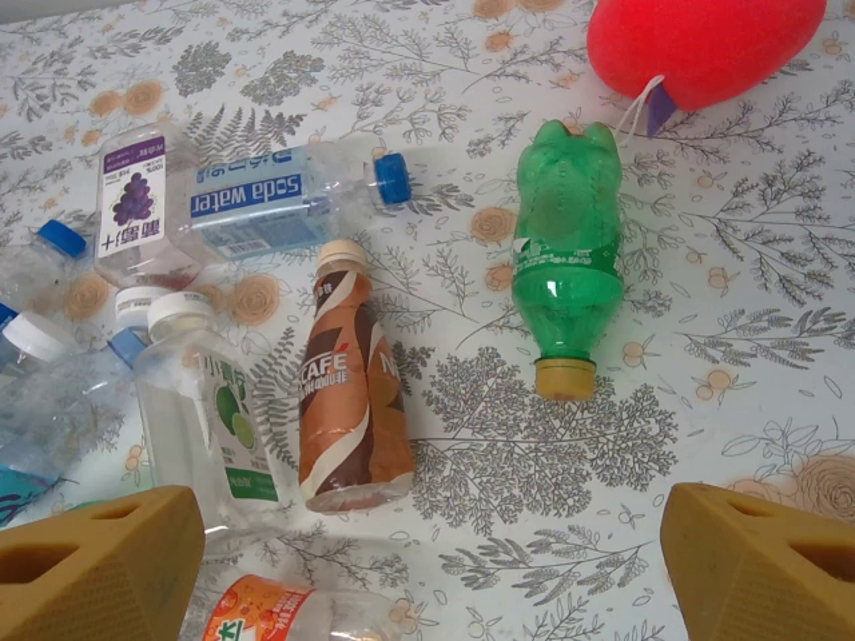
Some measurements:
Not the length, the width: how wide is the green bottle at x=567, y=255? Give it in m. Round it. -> 0.05 meters.
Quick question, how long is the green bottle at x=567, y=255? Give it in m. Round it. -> 0.16 meters.
